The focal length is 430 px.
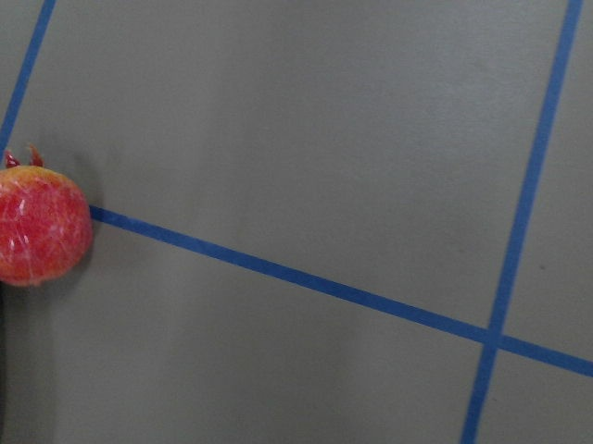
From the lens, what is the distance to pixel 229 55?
0.331m

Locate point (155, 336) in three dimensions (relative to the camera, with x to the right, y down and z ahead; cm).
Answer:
(-10.4, 8.6, 31.5)

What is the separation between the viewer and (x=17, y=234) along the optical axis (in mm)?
263

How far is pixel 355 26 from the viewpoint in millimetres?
325

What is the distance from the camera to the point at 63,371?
31.8 cm

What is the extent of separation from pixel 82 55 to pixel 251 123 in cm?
15.1

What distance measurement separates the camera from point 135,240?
12.71 inches

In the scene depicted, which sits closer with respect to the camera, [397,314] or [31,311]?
[397,314]

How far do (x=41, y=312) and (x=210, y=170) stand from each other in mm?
168

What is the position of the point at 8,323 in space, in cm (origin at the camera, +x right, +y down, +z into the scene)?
(-22.0, 7.9, 32.5)

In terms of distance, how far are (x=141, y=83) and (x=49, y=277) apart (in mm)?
160

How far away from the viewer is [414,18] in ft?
1.056

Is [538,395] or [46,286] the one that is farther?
[46,286]

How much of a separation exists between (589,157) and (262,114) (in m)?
0.237

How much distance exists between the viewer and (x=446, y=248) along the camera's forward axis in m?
0.304

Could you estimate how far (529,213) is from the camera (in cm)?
30.2

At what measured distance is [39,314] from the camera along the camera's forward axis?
323 millimetres

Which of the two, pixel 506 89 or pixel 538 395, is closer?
pixel 538 395

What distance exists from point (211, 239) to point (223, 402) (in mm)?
118

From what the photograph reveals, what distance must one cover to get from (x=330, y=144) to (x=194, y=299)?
153 millimetres

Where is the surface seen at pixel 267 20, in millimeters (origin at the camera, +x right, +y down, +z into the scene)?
(-23, -155, 331)
